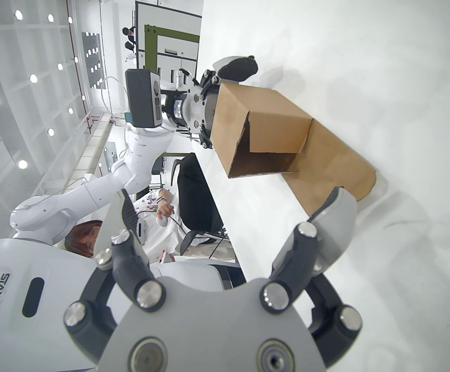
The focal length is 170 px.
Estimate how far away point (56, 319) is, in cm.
26.3
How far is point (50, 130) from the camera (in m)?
4.668
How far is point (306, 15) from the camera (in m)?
0.164
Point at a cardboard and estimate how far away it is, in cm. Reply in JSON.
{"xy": [260, 133], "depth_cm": 16.0}
